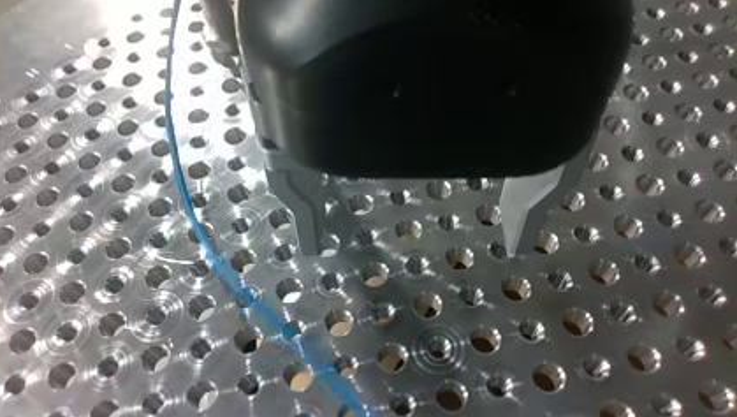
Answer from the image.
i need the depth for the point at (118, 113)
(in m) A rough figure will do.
0.22 metres.
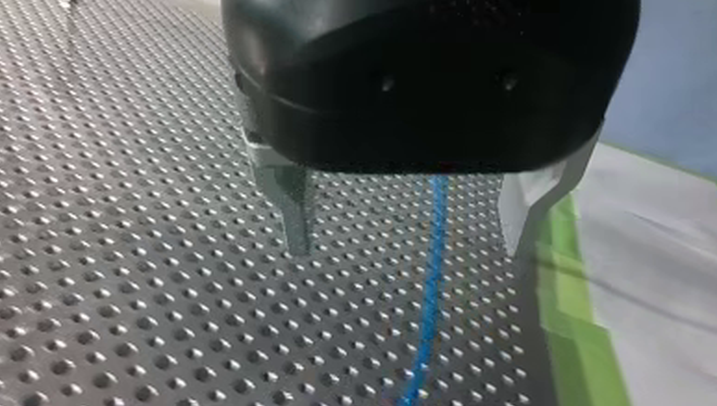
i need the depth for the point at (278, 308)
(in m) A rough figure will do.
0.33 metres.
